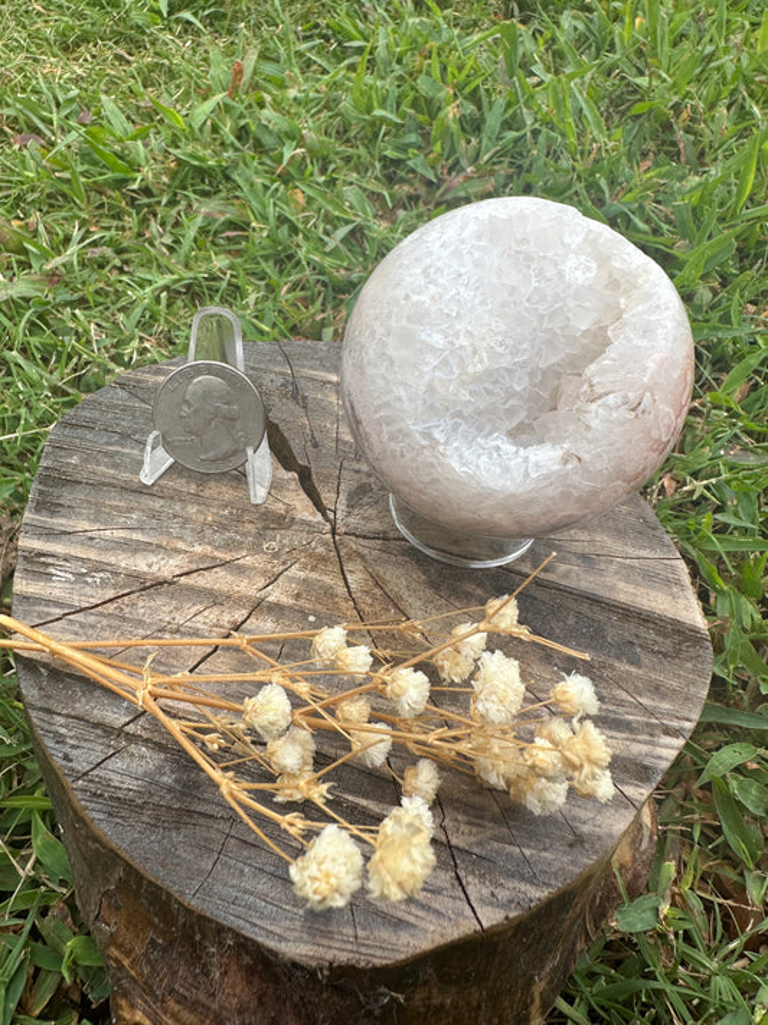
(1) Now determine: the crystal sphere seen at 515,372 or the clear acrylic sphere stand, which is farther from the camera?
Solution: The clear acrylic sphere stand
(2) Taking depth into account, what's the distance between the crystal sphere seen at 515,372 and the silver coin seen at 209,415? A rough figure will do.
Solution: 73 mm
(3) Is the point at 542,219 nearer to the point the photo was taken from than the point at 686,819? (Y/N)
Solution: Y
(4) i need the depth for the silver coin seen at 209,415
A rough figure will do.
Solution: 292 mm
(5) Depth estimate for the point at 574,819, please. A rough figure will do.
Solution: 256 mm
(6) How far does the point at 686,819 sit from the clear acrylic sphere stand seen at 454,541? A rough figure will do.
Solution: 97 mm
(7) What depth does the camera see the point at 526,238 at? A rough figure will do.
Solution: 257 mm
